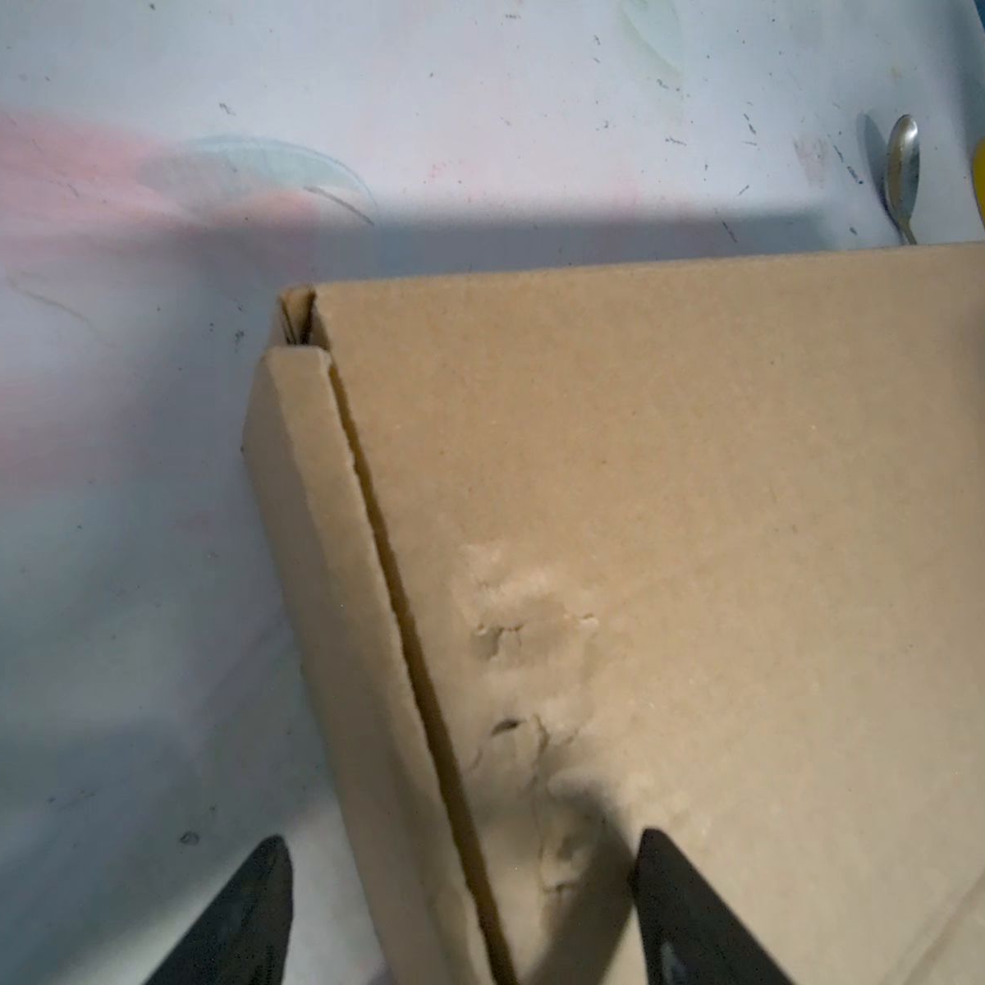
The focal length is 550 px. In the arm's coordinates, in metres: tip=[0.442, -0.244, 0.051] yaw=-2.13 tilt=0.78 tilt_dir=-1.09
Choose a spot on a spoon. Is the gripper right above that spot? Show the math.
Spoon: pixel (902, 170)
Where the gripper would land: (451, 859)
Offset right in the image: about 0.274 m
Offset up in the image: about 0.258 m
Image right, in the arm's axes = (cos(yaw), sin(yaw)) = (cos(-2.13), sin(-2.13)) = (-0.531, -0.848)
Image up, in the arm's axes = (-sin(yaw), cos(yaw)) = (0.848, -0.531)
Move = offset right * image right + offset up * image up = 0.274 * (-0.531, -0.848) + 0.258 * (0.848, -0.531) = (0.073, -0.369) m
Goal = tip + move = (0.442, -0.244) + (0.073, -0.369) = (0.515, -0.613) m
Distance to move = sqrt(0.073^2 + (-0.369)^2) = 0.376 m
Lined up (within 0.02 m)? 0.376 >= 0.02, so no
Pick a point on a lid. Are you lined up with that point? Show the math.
Lid: pixel (713, 510)
Where the gripper would land: (451, 859)
Offset right in the image: about 0.057 m
Offset up in the image: about 0.059 m
Image right, in the arm's axes = (cos(yaw), sin(yaw)) = (cos(-2.13), sin(-2.13)) = (-0.531, -0.848)
Image up, in the arm's axes = (-sin(yaw), cos(yaw)) = (0.848, -0.531)
Move = offset right * image right + offset up * image up = 0.057 * (-0.531, -0.848) + 0.059 * (0.848, -0.531) = (0.020, -0.080) m
Goal = tip + move = (0.442, -0.244) + (0.020, -0.080) = (0.462, -0.324) m
Distance to move = sqrt(0.020^2 + (-0.080)^2) = 0.082 m
Lined up (within 0.02 m)? 0.082 >= 0.02, so no
